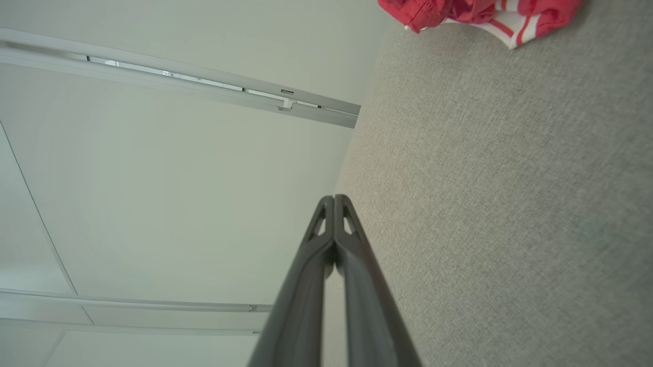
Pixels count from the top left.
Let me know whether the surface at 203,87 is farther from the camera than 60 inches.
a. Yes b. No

b.

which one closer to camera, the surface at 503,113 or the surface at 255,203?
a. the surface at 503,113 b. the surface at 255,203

a.

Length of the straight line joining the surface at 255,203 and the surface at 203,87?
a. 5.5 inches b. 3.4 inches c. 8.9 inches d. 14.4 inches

d.

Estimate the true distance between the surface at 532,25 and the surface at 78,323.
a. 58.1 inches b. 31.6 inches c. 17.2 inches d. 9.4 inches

a.

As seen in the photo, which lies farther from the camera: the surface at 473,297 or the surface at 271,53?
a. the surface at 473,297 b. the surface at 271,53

b.

